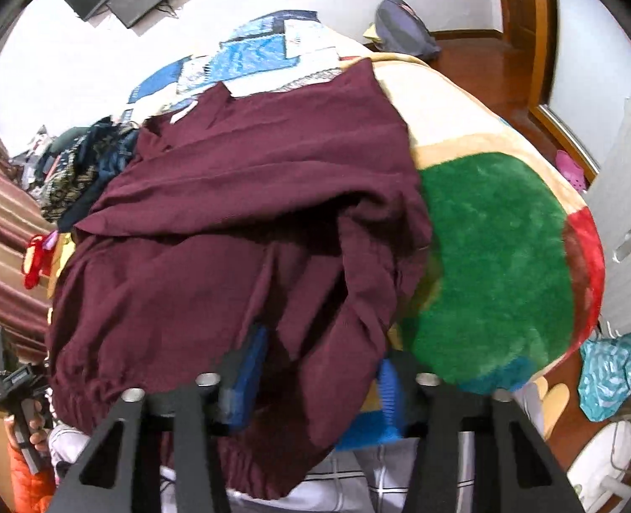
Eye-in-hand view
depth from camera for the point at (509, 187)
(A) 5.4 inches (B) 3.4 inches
(A) 5.4 inches
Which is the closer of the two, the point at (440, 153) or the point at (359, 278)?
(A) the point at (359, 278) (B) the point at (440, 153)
(A) the point at (359, 278)
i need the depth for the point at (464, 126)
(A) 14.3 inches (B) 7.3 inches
(B) 7.3 inches
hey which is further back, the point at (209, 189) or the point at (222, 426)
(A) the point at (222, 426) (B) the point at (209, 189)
(B) the point at (209, 189)
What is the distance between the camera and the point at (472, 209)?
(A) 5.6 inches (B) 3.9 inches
(A) 5.6 inches
